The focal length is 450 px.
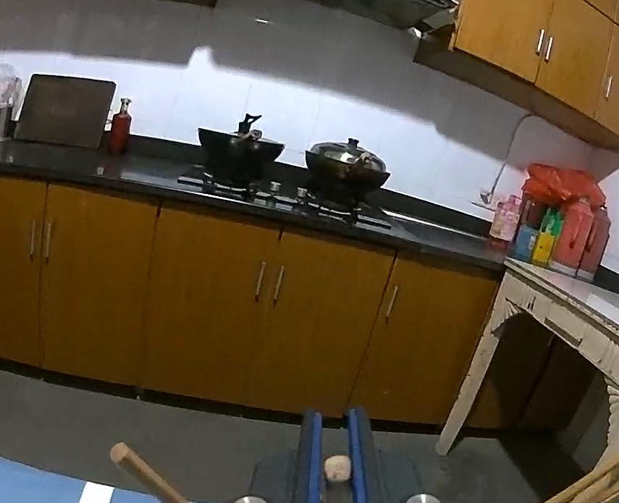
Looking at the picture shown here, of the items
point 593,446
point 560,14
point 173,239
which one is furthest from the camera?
point 593,446

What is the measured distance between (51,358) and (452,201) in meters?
1.832

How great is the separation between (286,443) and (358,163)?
101.7cm

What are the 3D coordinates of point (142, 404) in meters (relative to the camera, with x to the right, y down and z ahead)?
(-0.610, 0.532, 1.458)

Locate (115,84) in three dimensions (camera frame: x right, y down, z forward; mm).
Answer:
(-819, -729, 1671)

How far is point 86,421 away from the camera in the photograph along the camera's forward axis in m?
1.269

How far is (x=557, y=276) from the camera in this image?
1.472 m

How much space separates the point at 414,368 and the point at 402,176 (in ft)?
2.845

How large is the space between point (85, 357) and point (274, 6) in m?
1.571

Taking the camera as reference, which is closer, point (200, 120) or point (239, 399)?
point (239, 399)

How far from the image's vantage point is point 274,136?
184.3cm

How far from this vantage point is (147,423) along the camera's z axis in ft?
4.479

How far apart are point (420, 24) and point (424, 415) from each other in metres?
1.642

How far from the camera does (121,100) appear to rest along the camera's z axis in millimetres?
1686

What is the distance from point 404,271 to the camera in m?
1.456

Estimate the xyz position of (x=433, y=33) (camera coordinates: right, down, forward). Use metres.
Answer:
(0.500, -0.937, 1.671)

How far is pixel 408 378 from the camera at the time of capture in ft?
5.199

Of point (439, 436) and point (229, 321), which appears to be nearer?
point (229, 321)

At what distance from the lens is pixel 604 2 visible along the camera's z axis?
4.835ft

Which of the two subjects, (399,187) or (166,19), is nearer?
(166,19)

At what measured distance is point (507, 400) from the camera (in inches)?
66.16

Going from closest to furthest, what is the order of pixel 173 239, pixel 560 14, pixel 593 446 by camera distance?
1. pixel 173 239
2. pixel 560 14
3. pixel 593 446

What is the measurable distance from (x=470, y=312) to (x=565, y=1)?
1.419 m
